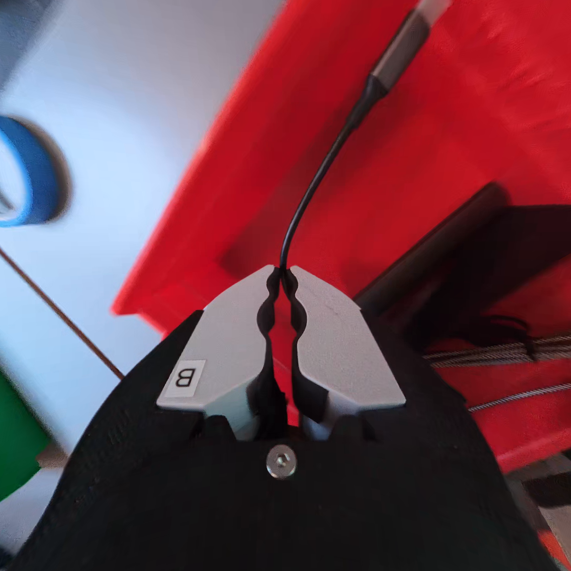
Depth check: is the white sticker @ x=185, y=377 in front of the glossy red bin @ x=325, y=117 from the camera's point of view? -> Yes
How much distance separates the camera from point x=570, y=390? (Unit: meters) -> Approx. 0.188 meters
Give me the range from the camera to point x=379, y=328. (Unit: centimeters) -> Approx. 9.3 centimeters
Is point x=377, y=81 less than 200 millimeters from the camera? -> Yes
